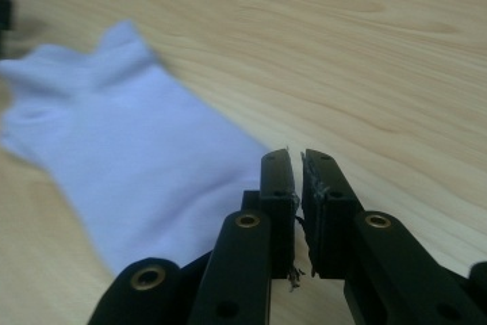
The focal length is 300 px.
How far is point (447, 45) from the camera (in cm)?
18.4
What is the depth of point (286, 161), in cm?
9.5
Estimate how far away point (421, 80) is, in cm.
17.1
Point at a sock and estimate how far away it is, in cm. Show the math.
Position in the image: (152, 163)
Edge pixels: (67, 195), (173, 80)
Size in pixels = √((173 - 67)² + (195 - 80)²) = 156 px
Real size ≈ 8.8 cm
Distance = focal length × real size / size in pixels = 300 × 8.8 / 156 = 16.9 cm
